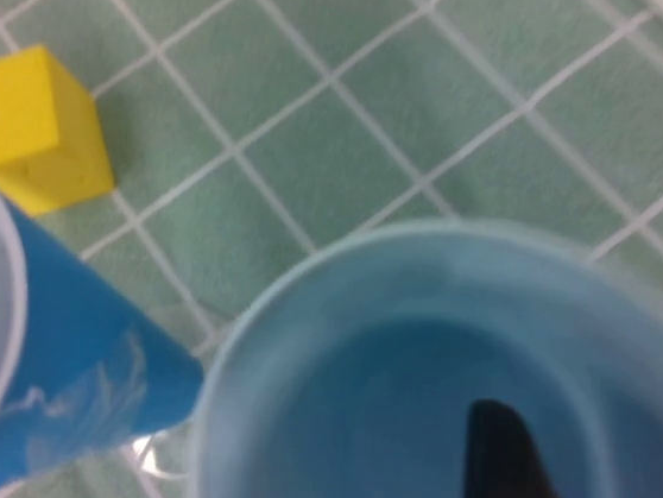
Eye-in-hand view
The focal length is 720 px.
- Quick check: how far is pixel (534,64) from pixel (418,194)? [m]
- ~0.068 metres
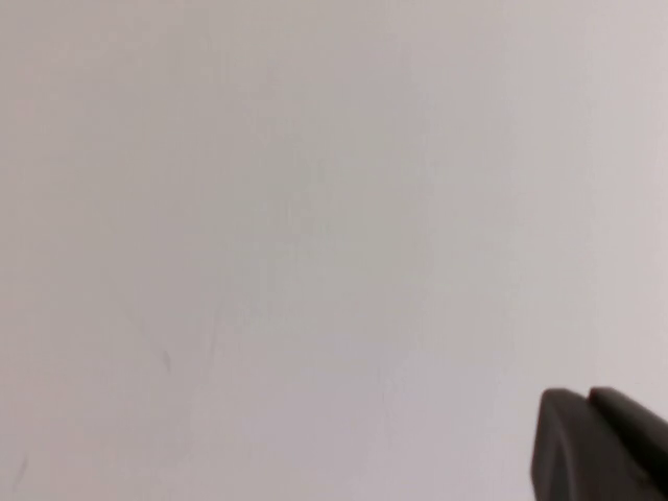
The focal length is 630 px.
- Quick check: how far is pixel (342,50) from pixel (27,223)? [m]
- ~0.308 metres
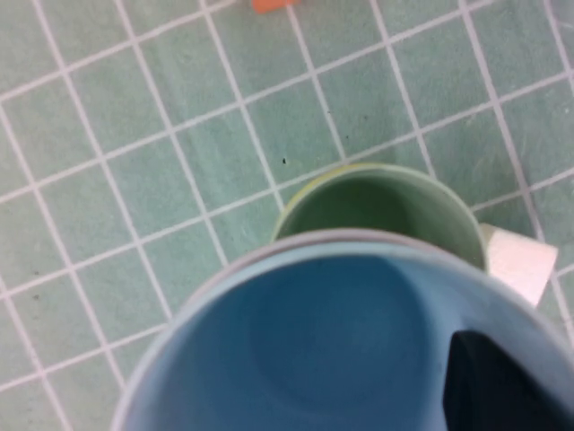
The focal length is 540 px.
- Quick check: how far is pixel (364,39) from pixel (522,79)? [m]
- ~0.095 metres
